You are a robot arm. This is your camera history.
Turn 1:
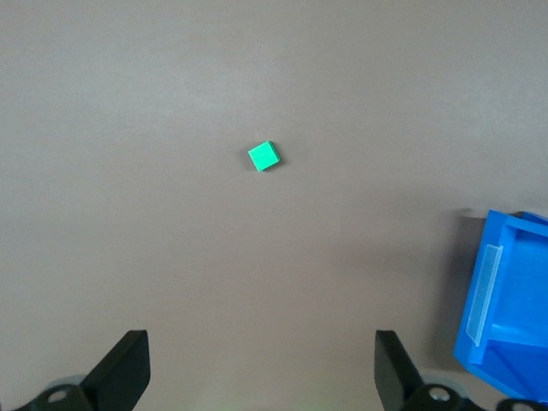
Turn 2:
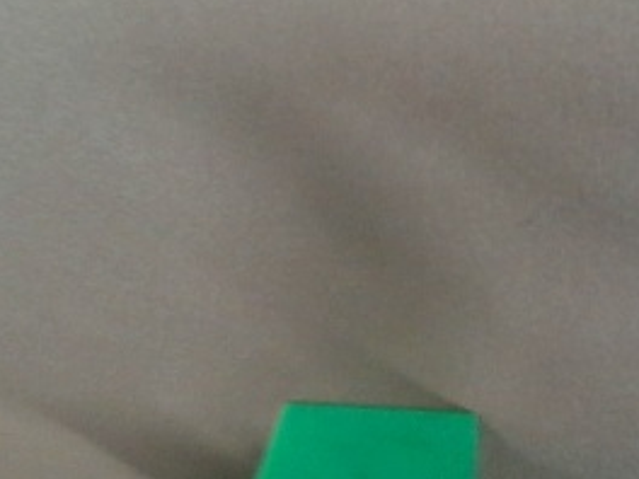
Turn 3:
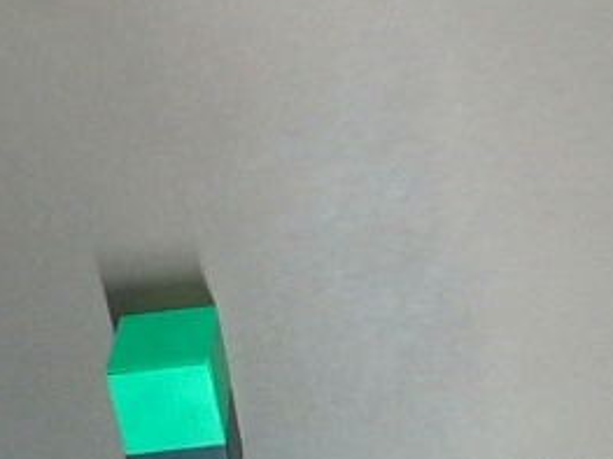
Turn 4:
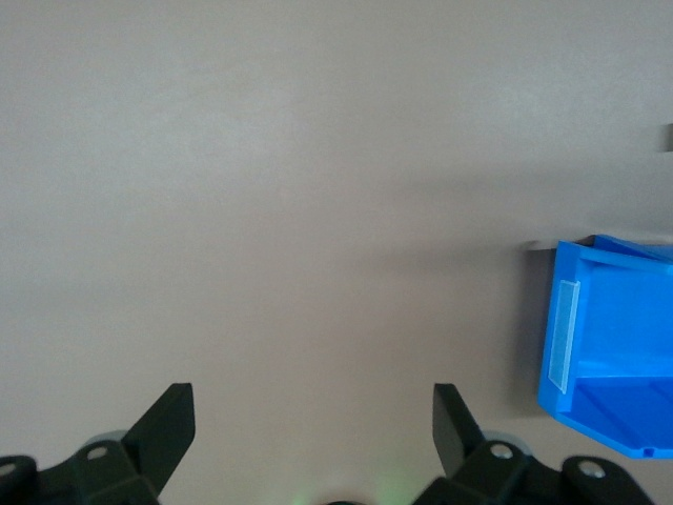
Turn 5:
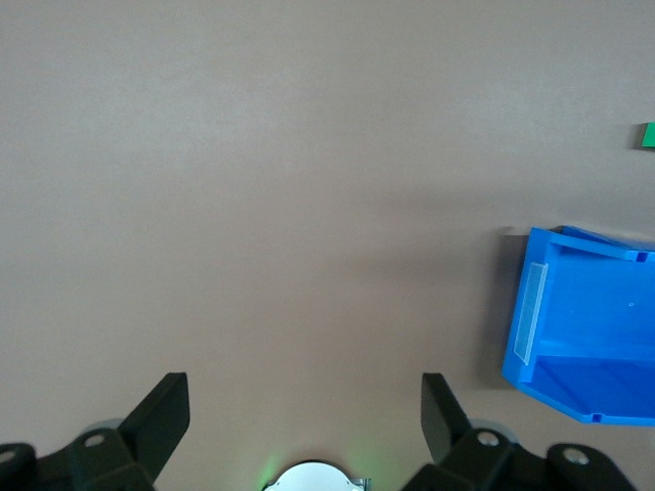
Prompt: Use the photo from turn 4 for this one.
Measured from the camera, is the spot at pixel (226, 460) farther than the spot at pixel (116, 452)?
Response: Yes

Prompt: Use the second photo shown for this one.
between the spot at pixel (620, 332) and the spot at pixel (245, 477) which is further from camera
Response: That would be the spot at pixel (245, 477).

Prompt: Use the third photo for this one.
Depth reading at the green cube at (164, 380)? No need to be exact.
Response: 29 centimeters.

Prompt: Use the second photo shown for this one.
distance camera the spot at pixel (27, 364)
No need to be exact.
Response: About 17 centimeters from the camera.

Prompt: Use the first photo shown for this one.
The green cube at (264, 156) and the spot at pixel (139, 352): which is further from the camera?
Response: The green cube at (264, 156) is more distant.

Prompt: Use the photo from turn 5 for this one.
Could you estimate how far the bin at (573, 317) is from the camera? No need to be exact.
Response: Estimated at 65 centimeters.

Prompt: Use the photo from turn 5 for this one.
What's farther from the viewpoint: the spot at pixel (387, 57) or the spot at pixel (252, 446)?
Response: It's the spot at pixel (252, 446).

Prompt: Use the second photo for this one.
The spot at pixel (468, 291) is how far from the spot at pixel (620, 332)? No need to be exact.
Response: It comes to 3 centimeters.

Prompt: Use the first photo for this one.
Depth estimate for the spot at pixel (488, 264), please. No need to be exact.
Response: Around 56 centimeters.

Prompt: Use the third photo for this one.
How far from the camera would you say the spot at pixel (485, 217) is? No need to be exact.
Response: The camera is 31 centimeters from the spot at pixel (485, 217).

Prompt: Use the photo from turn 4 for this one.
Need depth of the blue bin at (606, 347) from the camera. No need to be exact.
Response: Around 61 centimeters.

